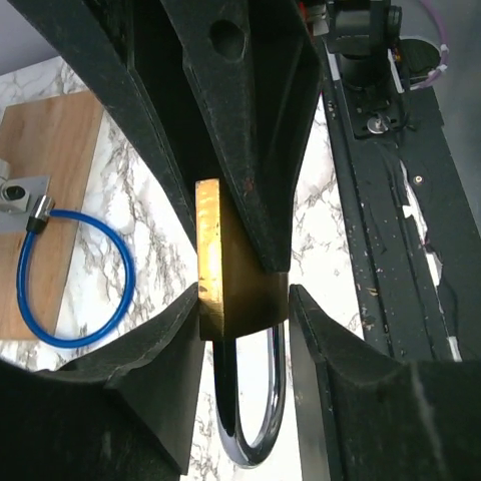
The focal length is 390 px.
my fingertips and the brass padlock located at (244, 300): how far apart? about 0.020 m
